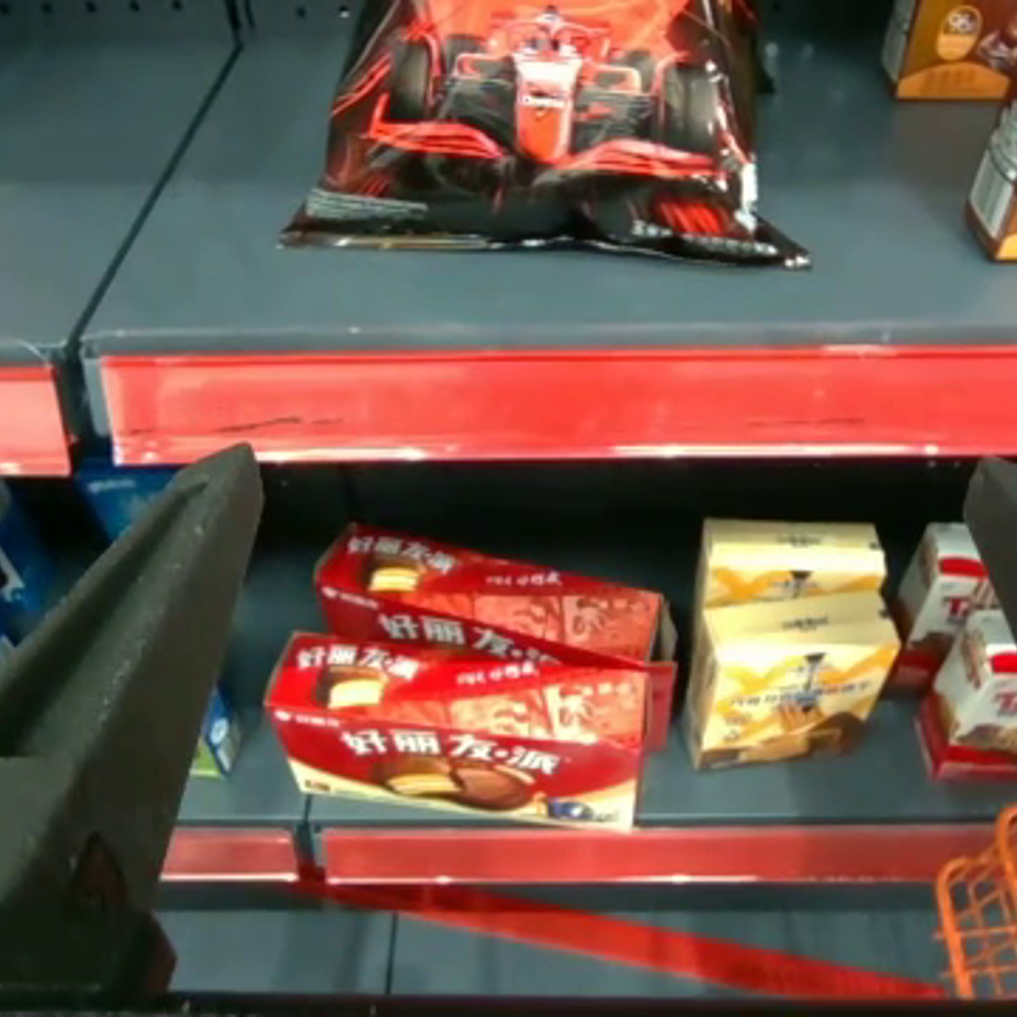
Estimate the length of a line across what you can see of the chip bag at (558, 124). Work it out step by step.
True size: about 16.7 cm
Edge pixels: (331, 114), (752, 133)
Size in pixels = sqrt((752 - 331)^2 + (133 - 114)^2) = 421 px
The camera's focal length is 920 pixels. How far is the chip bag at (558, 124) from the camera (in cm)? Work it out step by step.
Distance from the camera = focal length * true size / size in pixels = 920 * 16.7 / 421 = 36.5 cm
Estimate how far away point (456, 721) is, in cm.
60.4
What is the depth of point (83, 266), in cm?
37.6
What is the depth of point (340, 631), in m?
0.668
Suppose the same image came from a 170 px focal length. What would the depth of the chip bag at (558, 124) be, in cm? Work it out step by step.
Distance from the camera = focal length * true size / size in pixels = 170 * 16.7 / 421 = 6.7 cm
